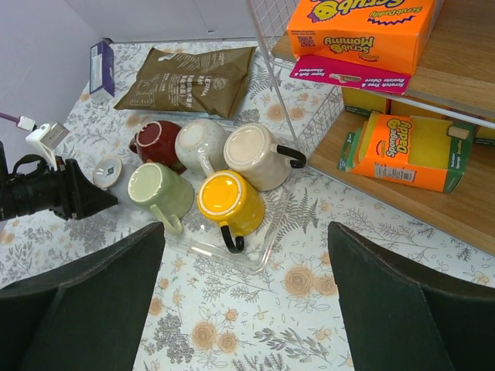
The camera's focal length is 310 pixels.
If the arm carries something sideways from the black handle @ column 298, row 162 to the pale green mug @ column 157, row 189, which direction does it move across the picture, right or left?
left

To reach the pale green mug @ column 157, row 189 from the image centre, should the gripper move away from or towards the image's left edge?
towards

